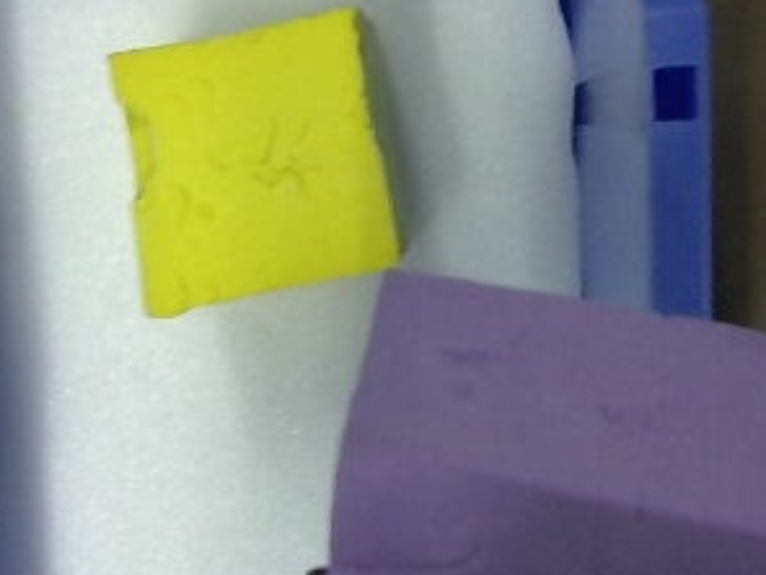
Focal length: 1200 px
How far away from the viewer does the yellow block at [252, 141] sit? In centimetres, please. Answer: About 27.2 cm from the camera.
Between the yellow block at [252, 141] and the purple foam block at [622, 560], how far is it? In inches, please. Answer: Straight line: 6.8 in.
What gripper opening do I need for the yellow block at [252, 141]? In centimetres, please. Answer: I'd estimate 5.4 cm.
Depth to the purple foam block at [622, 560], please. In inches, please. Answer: I'd say 4.7 in.
